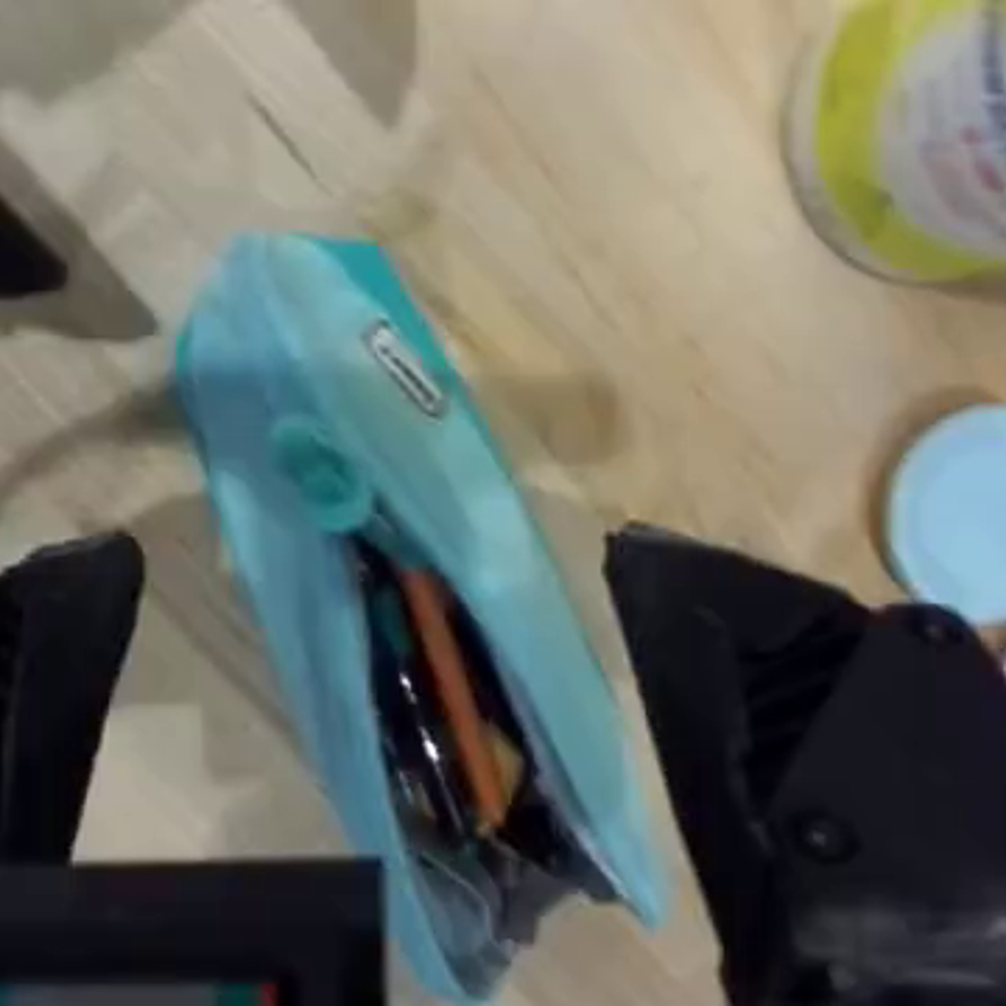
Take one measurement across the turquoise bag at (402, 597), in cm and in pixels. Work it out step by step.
Actual span ≈ 22.9 cm
Edges: (243, 238), (542, 912)
Apparent span = √((542 - 243)² + (912 - 238)²) = 737 px
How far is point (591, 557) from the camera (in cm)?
36.6
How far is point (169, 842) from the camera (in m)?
0.35
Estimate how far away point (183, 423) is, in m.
0.34
